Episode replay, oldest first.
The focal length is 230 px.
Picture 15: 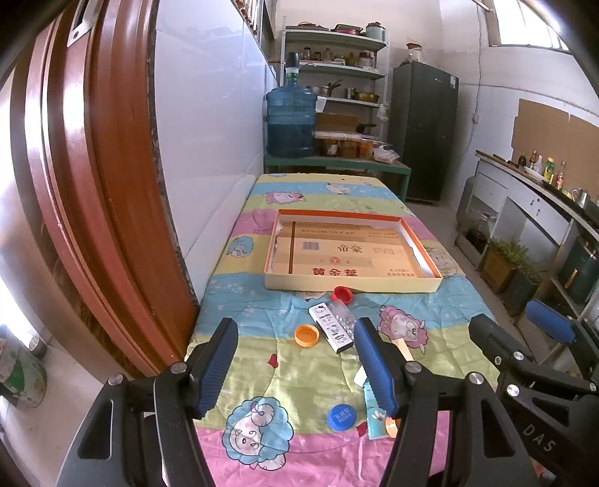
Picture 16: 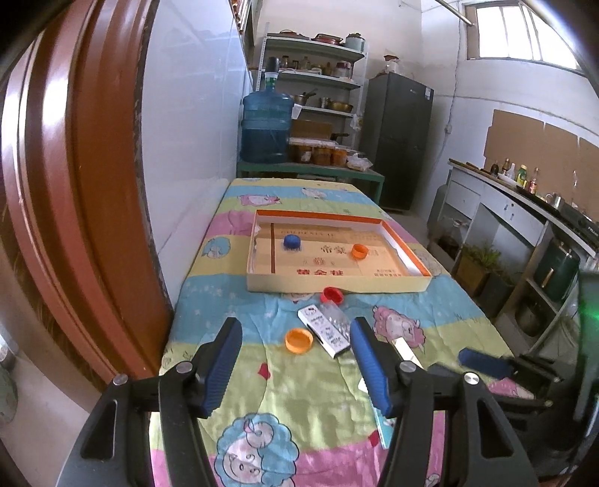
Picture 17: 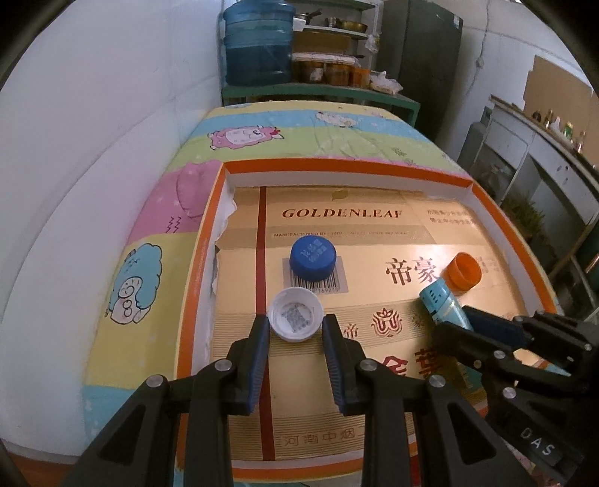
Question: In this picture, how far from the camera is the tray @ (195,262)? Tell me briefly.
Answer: Roughly 4.8 inches.

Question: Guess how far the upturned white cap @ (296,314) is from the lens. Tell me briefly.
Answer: Its depth is about 5.1 inches.

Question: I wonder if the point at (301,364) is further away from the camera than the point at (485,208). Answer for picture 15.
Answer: no

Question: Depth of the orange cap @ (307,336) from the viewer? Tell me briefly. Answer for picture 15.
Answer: Estimated at 11.0 inches.

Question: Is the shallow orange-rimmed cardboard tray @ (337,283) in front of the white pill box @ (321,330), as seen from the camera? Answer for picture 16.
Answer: no

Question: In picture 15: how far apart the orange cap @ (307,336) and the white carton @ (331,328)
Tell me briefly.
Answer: My estimate is 1.3 inches.

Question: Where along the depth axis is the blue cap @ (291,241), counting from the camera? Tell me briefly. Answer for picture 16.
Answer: Looks like 15.9 inches.

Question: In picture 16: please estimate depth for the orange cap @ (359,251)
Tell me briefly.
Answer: The orange cap @ (359,251) sits about 16.8 inches away.

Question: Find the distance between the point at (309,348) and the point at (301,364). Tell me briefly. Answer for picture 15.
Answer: I'd say 1.0 inches.

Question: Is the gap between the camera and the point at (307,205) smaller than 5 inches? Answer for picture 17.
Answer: no

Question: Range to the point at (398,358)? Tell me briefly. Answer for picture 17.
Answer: Close to 4.7 inches.

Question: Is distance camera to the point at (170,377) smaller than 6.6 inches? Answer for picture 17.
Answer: yes

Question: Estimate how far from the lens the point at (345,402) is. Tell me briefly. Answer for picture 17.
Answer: The depth is 2.5 inches.

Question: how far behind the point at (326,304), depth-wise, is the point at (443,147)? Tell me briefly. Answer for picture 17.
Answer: Roughly 61.8 inches farther from the camera.

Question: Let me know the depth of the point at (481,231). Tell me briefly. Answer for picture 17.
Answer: Somewhere near 7.8 inches.

